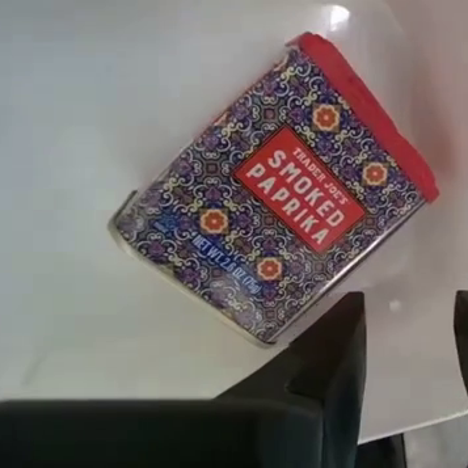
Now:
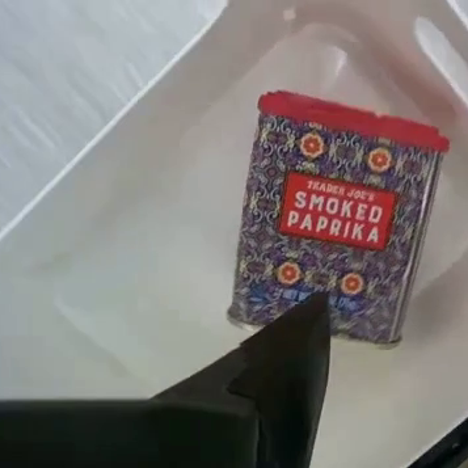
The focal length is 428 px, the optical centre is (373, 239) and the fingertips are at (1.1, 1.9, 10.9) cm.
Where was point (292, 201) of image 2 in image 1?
[268, 155]
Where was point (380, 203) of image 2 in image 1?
[347, 212]
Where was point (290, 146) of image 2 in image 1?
[305, 103]
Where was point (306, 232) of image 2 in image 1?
[259, 193]
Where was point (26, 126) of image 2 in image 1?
out of view
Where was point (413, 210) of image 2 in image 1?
[370, 236]
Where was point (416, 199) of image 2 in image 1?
[379, 229]
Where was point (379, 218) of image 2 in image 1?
[336, 224]
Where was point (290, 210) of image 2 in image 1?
[259, 162]
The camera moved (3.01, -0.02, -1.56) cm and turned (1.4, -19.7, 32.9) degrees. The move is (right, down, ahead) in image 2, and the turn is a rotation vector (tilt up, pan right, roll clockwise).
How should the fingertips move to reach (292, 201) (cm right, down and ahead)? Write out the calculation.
Match in image 1: (268, 155)
Lens distortion: small
With the camera's turn undone = (268, 155) rotated by (-1.4, 19.7, -32.9) degrees = (385, 196)
Parallax in x = 385 − 292 = 93 px
Pixels from centre = 385 − 373 = 12 px
Depth = (focal length × move right − pixels from centre × move ahead) / parallax = (428 × 3.01 − 12 × (-1.56)) / 93 = (1288.28 − (-18.72)) / 93 = 1307 / 93 = 14.1 cm
Right of the camera = (x − centre x) × depth / focal length = (292 − 373) × 14.1 / 428 = -2.7 cm
Down from the camera = (y − centre y) × depth / focal length = (201 − 239) × 14.1 / 428 = -1.3 cm
From the fingertips = (right, down, depth) − fingertips = (-2.7, -1.3, 14.1) − (1.1, 1.9, 10.9) = (-3.8, -3.2, 3.2) cm
If I closed now, would that point be between the fingertips? no
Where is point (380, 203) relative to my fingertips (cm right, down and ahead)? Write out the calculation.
Match in image 1: (347, 212)
Lens distortion: small
With the camera's turn undone = (347, 212) rotated by (-1.4, 19.7, -32.9) degrees = (481, 198)
Parallax in x = 481 − 380 = 101 px
Pixels from centre = 481 − 373 = 108 px
Depth = (focal length × move right − pixels from centre × move ahead) / parallax = (428 × 3.01 − 108 × (-1.56)) / 101 = (1288.28 − (-168.48)) / 101 = 1456.76 / 101 = 14.4 cm
Right of the camera = (x − centre x) × depth / focal length = (380 − 373) × 14.4 / 428 = 0.2 cm
Down from the camera = (y − centre y) × depth / focal length = (203 − 239) × 14.4 / 428 = -1.2 cm
From the fingertips = (right, down, depth) − fingertips = (0.2, -1.2, 14.4) − (1.1, 1.9, 10.9) = (-0.9, -3.1, 3.5) cm
If I closed now, would that point be between the fingertips? no
